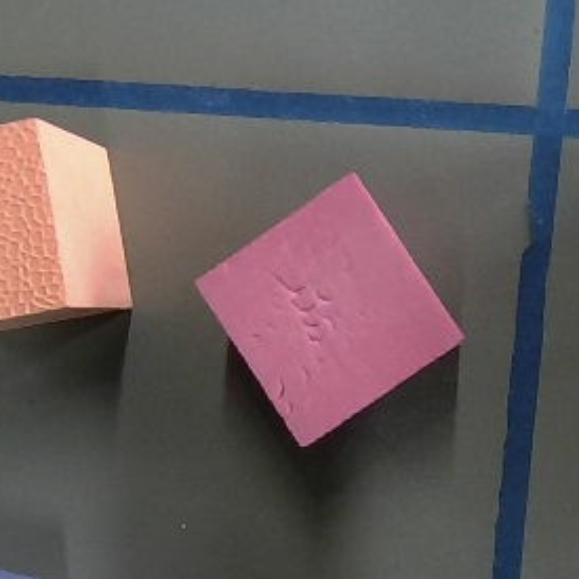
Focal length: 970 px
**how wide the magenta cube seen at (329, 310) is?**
5.9 cm

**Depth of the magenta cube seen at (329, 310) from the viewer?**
29.5 cm

